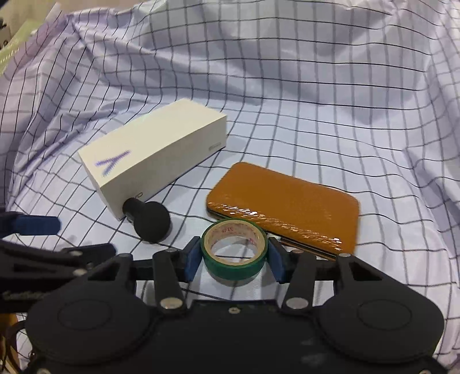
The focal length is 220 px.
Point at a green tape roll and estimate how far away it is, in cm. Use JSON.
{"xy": [233, 267], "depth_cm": 11.8}
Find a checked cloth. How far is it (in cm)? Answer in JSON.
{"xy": [316, 101], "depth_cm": 35.7}
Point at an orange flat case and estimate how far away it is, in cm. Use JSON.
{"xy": [287, 198], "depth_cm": 20.9}
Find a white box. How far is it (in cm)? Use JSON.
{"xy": [155, 155], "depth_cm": 21.6}
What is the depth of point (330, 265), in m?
0.084
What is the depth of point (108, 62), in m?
0.345
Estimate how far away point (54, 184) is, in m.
0.247
